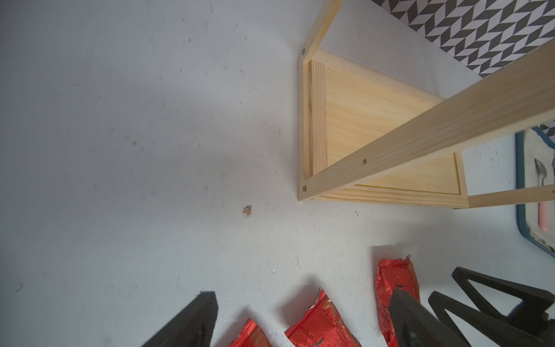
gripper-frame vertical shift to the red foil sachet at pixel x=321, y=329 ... down: 12.1 cm
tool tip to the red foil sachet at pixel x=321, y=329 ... 13.4 cm
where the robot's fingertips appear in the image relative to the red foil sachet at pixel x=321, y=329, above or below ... above
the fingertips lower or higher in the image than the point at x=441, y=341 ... higher
